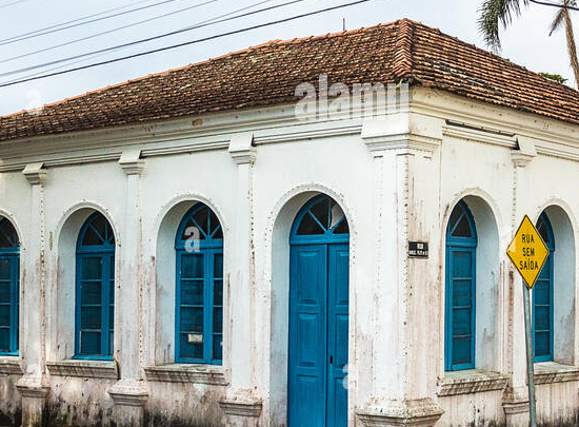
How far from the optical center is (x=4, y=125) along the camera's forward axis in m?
19.7

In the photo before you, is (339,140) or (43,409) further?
(43,409)

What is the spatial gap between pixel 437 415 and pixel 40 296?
7.16 m

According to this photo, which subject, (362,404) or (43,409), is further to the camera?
(43,409)

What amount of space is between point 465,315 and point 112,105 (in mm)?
6734

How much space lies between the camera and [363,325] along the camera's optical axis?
45.4ft

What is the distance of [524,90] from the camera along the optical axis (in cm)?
1672

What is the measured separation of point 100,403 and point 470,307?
5.68 metres

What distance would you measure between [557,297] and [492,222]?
233 centimetres

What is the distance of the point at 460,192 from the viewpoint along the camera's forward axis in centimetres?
1451

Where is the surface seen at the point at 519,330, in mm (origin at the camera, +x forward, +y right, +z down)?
(15468, 3063, 1554)

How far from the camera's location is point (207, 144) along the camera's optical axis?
15836mm

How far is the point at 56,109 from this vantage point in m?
20.1

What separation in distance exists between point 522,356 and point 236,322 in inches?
151

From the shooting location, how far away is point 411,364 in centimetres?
1343

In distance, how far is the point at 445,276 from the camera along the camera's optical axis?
14.6m

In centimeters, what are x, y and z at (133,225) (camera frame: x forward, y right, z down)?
(1678, -222, 16)

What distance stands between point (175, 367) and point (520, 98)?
5.99 m

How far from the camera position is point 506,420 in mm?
15226

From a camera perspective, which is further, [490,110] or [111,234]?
[111,234]

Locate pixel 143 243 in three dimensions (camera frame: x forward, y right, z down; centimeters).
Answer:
(1665, -205, 41)
